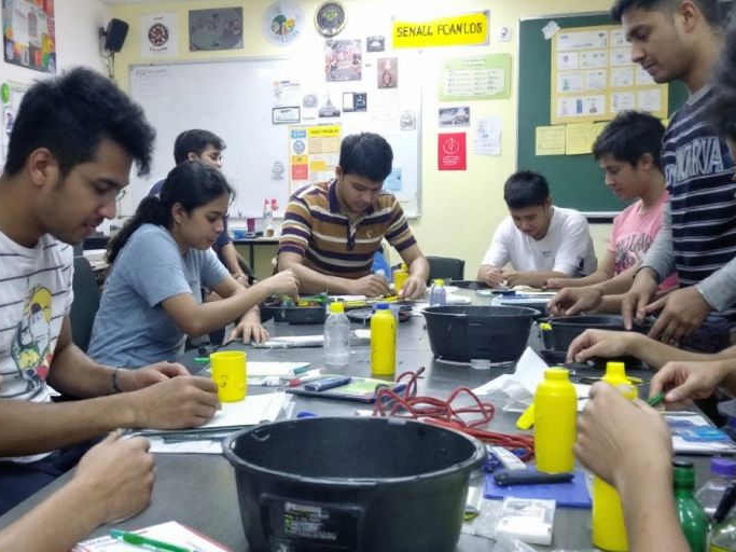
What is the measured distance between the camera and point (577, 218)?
407 centimetres

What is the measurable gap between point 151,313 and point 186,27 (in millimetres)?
3558

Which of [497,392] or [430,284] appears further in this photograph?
[430,284]

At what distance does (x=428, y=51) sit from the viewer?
5195 millimetres

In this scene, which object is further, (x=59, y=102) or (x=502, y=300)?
(x=502, y=300)

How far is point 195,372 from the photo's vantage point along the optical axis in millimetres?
1858

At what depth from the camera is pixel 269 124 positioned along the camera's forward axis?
5373 mm

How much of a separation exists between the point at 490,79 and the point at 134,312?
3499mm

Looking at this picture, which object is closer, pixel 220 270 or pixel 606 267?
pixel 220 270

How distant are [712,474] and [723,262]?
1.55 m

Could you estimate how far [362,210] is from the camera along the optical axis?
343 centimetres

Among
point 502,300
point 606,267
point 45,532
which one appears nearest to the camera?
point 45,532

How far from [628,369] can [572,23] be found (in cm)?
373

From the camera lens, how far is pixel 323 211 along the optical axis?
3.41 m

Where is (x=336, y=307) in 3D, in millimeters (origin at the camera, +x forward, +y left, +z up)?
(1887, 74, -74)

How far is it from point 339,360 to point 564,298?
2.67 feet

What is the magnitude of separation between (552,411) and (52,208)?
3.35 ft

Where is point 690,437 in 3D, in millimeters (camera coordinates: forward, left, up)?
(1295, -493, -248)

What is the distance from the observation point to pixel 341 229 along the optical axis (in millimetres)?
3435

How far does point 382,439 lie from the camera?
968 mm

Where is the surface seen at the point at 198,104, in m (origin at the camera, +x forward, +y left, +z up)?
(5.43, 1.15, 1.17)

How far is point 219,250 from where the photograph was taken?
3958mm

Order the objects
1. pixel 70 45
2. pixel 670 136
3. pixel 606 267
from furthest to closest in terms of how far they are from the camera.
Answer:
pixel 70 45 → pixel 606 267 → pixel 670 136
